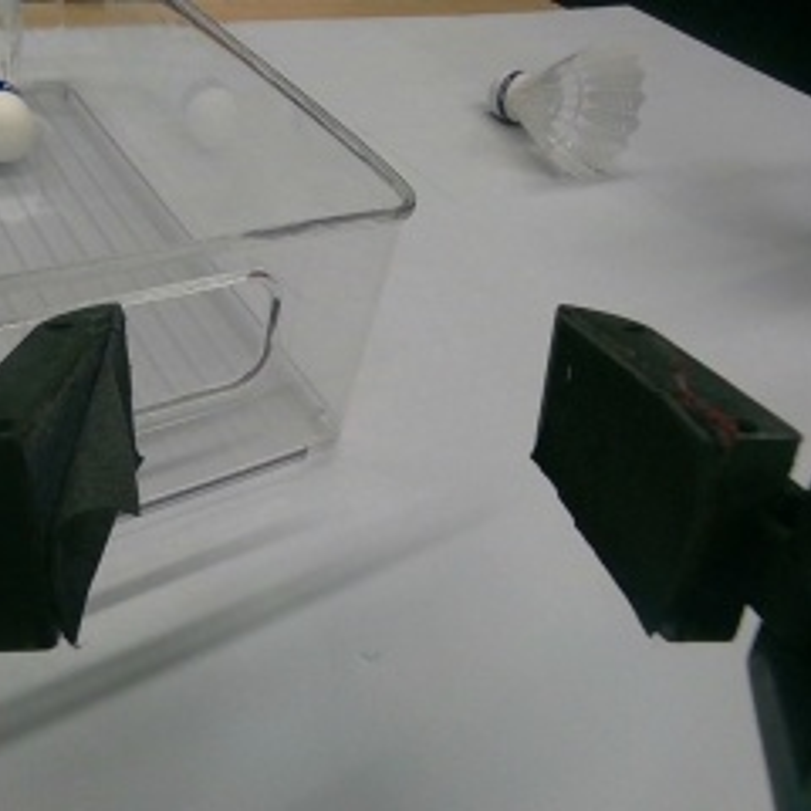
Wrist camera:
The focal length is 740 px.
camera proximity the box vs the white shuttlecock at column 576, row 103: the box
